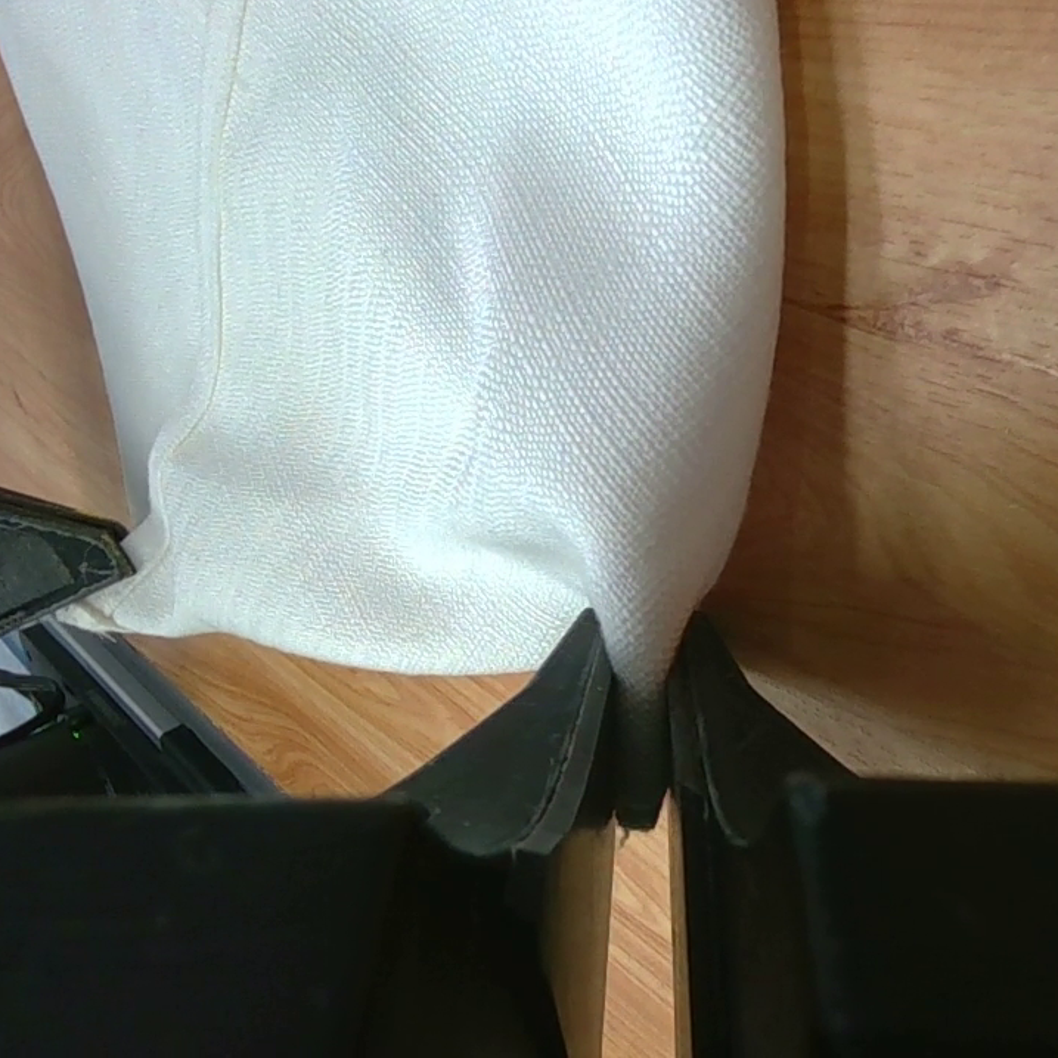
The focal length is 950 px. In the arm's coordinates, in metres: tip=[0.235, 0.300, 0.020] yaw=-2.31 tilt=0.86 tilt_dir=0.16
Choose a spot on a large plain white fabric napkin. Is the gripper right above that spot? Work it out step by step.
Large plain white fabric napkin: at (421, 199)
Where the gripper would land: (672, 614)
Offset right in the picture ≈ -0.044 m
Offset up in the picture ≈ 0.064 m
Picture right, in the arm's axes = (cos(yaw), sin(yaw)) = (cos(-2.31), sin(-2.31)) = (-0.674, -0.739)
Picture up, in the arm's axes = (-sin(yaw), cos(yaw)) = (0.739, -0.674)
Move = offset right · picture right + offset up · picture up = -0.044 · (-0.674, -0.739) + 0.064 · (0.739, -0.674) = (0.077, -0.011) m
Goal = tip + move = (0.235, 0.300) + (0.077, -0.011) = (0.312, 0.289) m
Distance to move = √(0.077² + (-0.011)²) = 0.078 m
Lined up (within 0.02 m)? 0.078 ≥ 0.02, so no
